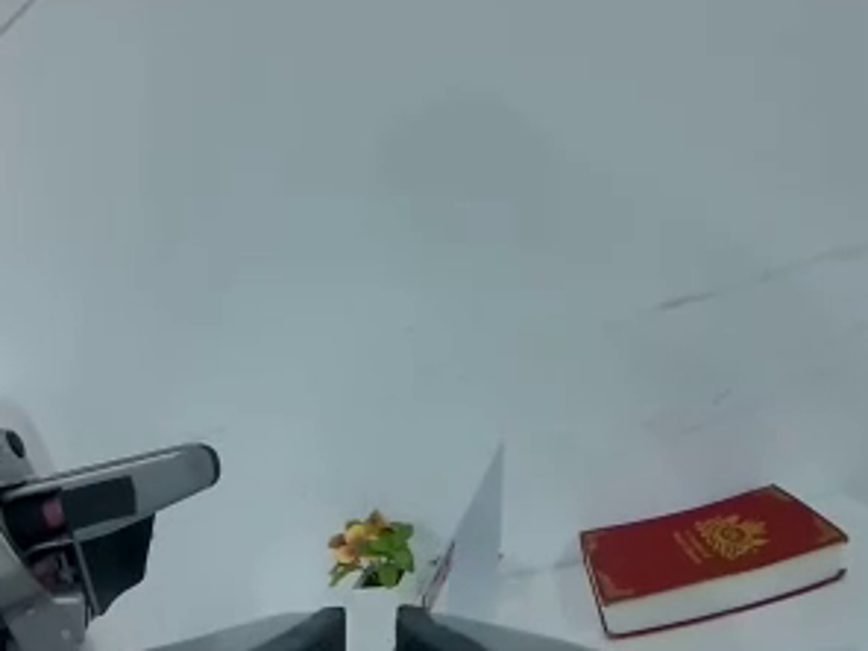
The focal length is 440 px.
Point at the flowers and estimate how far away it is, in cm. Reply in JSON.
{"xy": [373, 549], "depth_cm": 53.9}
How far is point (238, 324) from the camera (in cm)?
62.4
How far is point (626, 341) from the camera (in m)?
0.505
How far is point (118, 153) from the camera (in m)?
0.637
